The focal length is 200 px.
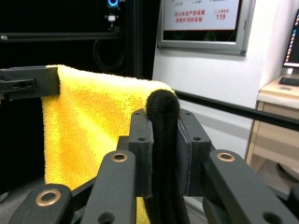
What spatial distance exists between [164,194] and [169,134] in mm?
27

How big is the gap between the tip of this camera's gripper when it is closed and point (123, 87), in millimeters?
33

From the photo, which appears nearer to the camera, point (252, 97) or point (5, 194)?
point (252, 97)

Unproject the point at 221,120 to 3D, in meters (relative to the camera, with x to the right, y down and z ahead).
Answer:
(0.471, 0.052, 1.338)

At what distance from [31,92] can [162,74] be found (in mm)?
1422

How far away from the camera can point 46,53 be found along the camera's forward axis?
1.084 m

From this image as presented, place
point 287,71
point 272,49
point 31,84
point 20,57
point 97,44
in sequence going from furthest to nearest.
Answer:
point 287,71 → point 97,44 → point 272,49 → point 20,57 → point 31,84

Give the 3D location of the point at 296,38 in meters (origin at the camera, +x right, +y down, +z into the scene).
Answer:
(0.929, -0.464, 1.301)

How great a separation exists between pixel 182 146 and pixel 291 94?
1.216m

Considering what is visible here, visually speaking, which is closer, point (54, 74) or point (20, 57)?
point (54, 74)

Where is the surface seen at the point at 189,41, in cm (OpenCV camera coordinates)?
(25.4, -45.4, 131.1)

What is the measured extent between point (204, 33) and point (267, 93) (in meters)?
0.508

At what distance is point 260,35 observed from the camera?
1.061 metres

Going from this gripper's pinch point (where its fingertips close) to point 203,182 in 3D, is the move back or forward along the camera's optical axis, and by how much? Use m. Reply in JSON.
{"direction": "back", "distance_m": 0.036}

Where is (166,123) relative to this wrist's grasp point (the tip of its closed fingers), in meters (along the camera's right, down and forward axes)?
(0.003, -0.001, -0.017)

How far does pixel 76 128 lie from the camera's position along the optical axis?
177 mm

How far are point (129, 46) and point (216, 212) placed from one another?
4.269ft

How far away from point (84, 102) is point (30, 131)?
1269mm

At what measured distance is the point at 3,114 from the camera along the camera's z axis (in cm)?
108.4

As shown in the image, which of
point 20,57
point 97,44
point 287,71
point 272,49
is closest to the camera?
point 20,57

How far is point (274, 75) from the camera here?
1.303 meters

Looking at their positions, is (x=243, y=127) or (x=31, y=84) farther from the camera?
(x=243, y=127)

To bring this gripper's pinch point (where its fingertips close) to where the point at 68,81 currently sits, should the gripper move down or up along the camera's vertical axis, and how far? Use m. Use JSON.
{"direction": "up", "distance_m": 0.032}

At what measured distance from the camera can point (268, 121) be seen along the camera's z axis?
86.4 cm

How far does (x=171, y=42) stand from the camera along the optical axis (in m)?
1.395

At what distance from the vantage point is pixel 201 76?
133.8cm

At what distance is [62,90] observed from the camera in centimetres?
17.4
